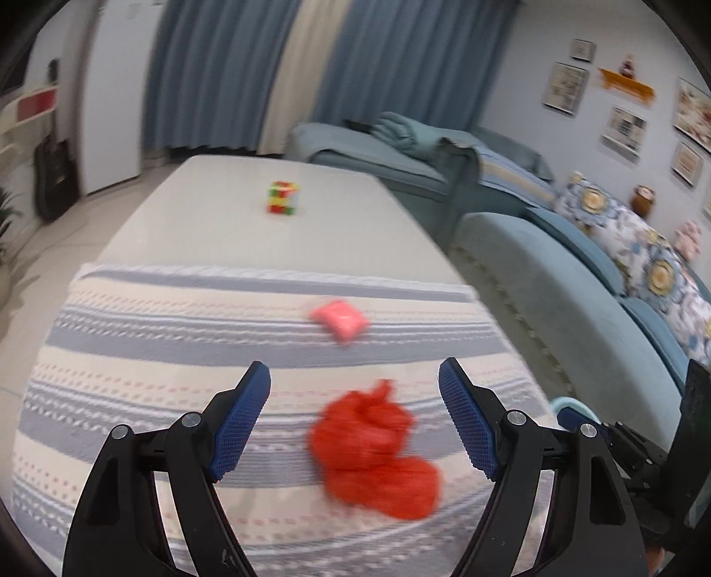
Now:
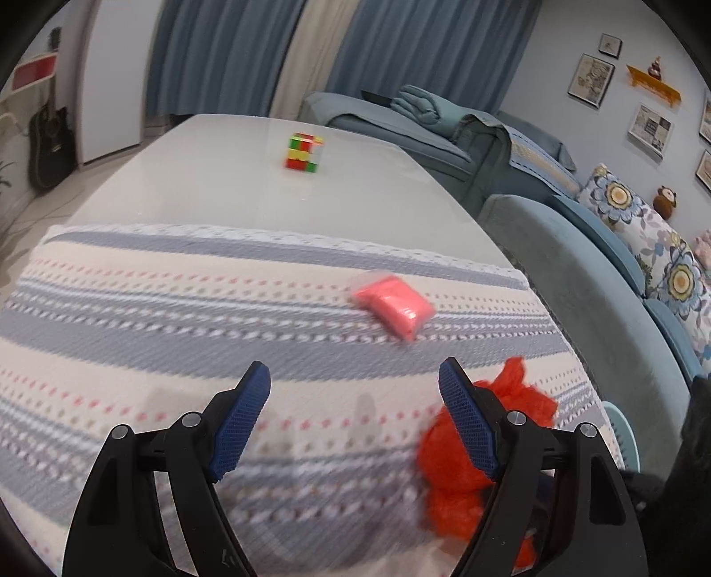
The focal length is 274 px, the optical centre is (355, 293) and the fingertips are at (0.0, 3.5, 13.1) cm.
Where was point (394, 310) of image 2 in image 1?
[338, 324]
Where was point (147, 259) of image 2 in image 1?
[167, 292]
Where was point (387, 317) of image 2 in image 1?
[332, 328]
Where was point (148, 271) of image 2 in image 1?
[170, 301]
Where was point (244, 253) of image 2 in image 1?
[237, 287]
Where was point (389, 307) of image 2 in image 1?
[335, 322]
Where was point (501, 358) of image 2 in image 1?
[431, 358]
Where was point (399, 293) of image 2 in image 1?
[343, 312]
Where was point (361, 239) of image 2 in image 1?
[324, 271]
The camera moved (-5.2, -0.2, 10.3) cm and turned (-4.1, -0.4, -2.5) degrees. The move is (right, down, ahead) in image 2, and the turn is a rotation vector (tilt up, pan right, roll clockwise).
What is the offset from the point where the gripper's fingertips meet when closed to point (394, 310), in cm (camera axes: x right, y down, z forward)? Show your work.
Match in image 1: (338, 324)
Lens distortion: small
Corrected for the turn = (338, 324) rotated by (4.1, 0.4, 2.5) degrees = (339, 304)
Disparity in x = 339 - 394 = -55 px
Pixels from centre = 339 - 355 = -16 px
Depth = (focal length × move right - pixels from centre × move ahead) / disparity = (274 × (-5.2) - (-16) × 10.3) / (-55) = (-1424.8 - (-164.8)) / (-55) = -1260 / (-55) = 22.9 cm
Right of the camera = (x - centre x) × depth / focal length = (394 - 355) × 22.9 / 274 = 3.3 cm
Down from the camera = (y - centre y) × depth / focal length = (310 - 293) × 22.9 / 274 = 1.4 cm
Offset = (right, down, depth) - fingertips = (3.3, 1.4, 22.9) - (0.0, 3.5, 13.1) = (3.3, -2.1, 9.8) cm
Between the fingers? no
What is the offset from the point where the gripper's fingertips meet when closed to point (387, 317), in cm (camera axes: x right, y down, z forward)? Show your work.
Match in image 1: (332, 328)
Lens distortion: small
Corrected for the turn = (332, 328) rotated by (4.1, 0.4, 2.5) degrees = (333, 307)
Disparity in x = 333 - 387 = -54 px
Pixels from centre = 333 - 355 = -22 px
Depth = (focal length × move right - pixels from centre × move ahead) / disparity = (274 × (-5.2) - (-22) × 10.3) / (-54) = (-1424.8 - (-226.6)) / (-54) = -1198.2 / (-54) = 22.2 cm
Right of the camera = (x - centre x) × depth / focal length = (387 - 355) × 22.2 / 274 = 2.6 cm
Down from the camera = (y - centre y) × depth / focal length = (317 - 293) × 22.2 / 274 = 1.9 cm
Offset = (right, down, depth) - fingertips = (2.6, 1.9, 22.2) - (0.0, 3.5, 13.1) = (2.6, -1.6, 9.1) cm
Between the fingers? no
